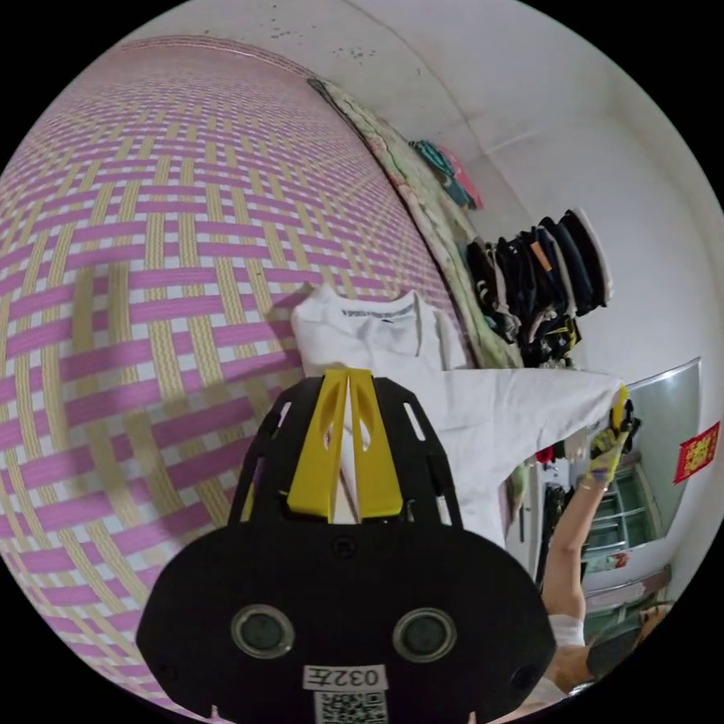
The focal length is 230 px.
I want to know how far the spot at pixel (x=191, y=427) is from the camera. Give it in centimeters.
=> Around 9.7 cm.
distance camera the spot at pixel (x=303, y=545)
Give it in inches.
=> The depth is 1.7 in.
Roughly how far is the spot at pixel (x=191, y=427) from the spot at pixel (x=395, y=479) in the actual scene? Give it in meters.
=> Somewhere around 0.106 m.
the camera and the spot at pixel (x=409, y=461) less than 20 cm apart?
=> Yes
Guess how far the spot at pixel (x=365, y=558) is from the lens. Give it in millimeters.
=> Close to 42 mm.
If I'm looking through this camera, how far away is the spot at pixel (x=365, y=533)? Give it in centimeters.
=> The camera is 4.7 cm from the spot at pixel (x=365, y=533).
